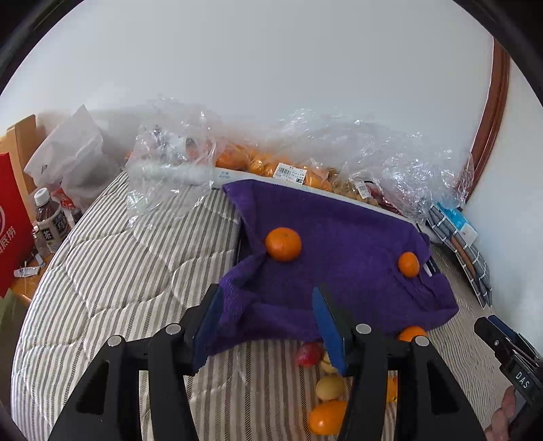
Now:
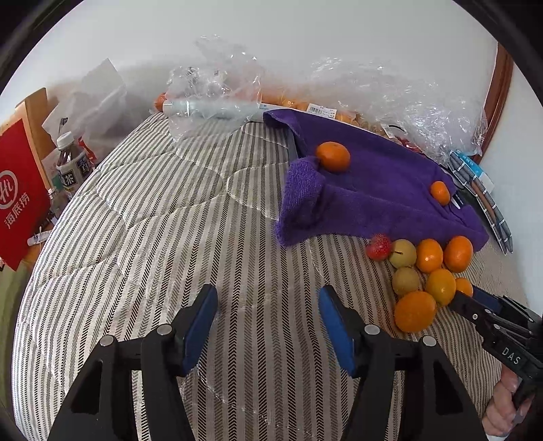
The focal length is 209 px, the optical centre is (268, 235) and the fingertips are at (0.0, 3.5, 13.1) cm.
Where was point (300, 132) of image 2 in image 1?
[252, 215]
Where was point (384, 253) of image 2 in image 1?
[310, 362]
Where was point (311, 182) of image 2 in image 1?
[232, 307]
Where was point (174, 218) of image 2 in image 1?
[125, 315]
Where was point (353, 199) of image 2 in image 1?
[280, 317]
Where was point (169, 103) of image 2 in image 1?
[134, 166]
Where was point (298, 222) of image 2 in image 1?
[221, 338]
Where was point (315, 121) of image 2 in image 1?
[276, 193]
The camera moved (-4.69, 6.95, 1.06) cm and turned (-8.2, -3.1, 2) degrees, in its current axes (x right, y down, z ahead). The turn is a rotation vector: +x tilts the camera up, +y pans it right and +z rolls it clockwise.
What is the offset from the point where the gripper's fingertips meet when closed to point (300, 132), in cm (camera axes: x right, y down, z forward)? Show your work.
Same point in image 1: (252, 215)
Lens distortion: too large to triangulate
Estimated depth ≈ 23.3 cm
Right of the camera ≈ 4.0 cm
Down from the camera ≈ -12.7 cm
From the fingertips = (right, down, depth) - fingertips = (4.0, -12.7, 23.3) - (0.0, 3.5, 13.1) = (4.0, -16.2, 10.2) cm
Between the fingers? no
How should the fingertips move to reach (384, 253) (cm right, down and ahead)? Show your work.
Same point in image 1: (310, 362)
Lens distortion: too large to triangulate
Estimated depth ≈ 15.1 cm
Right of the camera ≈ 9.5 cm
Down from the camera ≈ 1.5 cm
From the fingertips = (right, down, depth) - fingertips = (9.5, 1.5, 15.1) - (0.0, 3.5, 13.1) = (9.5, -2.0, 2.0) cm
Between the fingers? no
